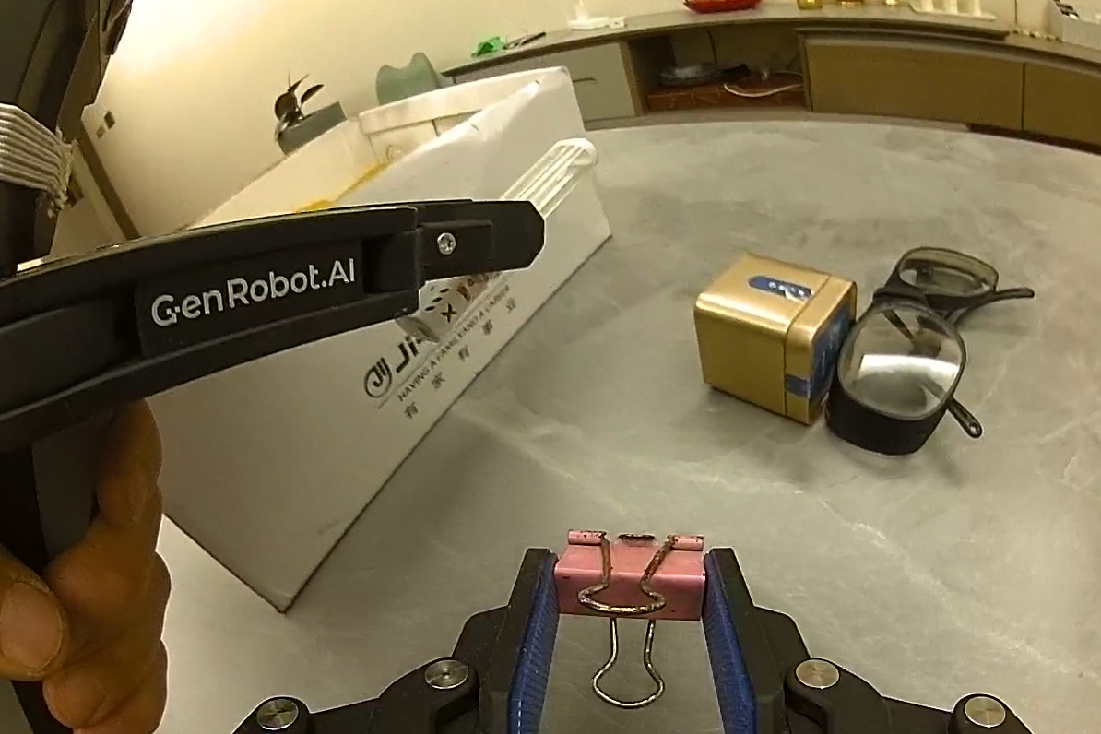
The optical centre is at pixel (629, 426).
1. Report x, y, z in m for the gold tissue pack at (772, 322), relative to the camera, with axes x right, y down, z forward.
(0.054, -0.036, 0.202)
